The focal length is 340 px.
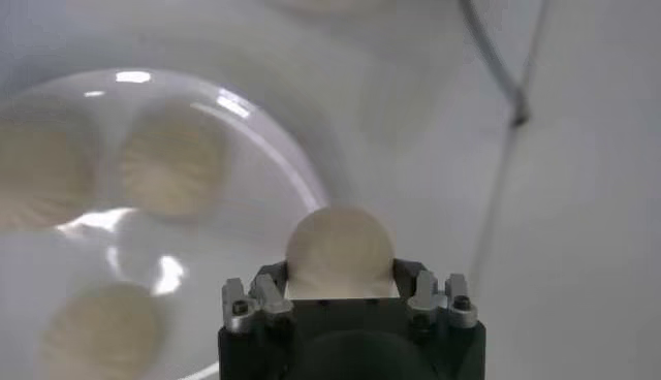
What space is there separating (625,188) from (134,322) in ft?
1.85

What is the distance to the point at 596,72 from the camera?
41.3 cm

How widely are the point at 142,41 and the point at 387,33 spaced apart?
230 millimetres

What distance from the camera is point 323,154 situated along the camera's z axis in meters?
0.33

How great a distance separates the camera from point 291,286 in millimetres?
223

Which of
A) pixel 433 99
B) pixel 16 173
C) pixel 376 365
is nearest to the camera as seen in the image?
pixel 376 365

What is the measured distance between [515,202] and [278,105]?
282mm

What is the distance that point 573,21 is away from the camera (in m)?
0.41

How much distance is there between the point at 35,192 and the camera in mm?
236

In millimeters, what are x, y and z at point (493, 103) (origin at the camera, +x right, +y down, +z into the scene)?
(179, -103, 378)

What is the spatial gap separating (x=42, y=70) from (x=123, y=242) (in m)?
0.15

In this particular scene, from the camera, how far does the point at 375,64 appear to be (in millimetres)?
343

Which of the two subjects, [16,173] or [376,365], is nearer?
[376,365]

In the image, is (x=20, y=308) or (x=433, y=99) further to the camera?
(x=433, y=99)

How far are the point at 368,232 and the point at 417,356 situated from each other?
10.9cm

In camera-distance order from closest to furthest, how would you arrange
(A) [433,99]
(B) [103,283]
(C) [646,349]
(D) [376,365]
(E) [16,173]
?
(D) [376,365] < (E) [16,173] < (B) [103,283] < (A) [433,99] < (C) [646,349]

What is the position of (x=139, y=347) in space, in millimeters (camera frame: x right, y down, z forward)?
(-162, 127, 282)

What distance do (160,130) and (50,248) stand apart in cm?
12.7

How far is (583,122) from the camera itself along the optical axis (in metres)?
0.41

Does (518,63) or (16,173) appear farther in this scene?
(518,63)

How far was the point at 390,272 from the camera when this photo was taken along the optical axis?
0.23 meters

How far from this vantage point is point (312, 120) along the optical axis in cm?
32.7

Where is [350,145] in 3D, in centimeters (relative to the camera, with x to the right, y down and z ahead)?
(1.7, -5.0, 33.6)
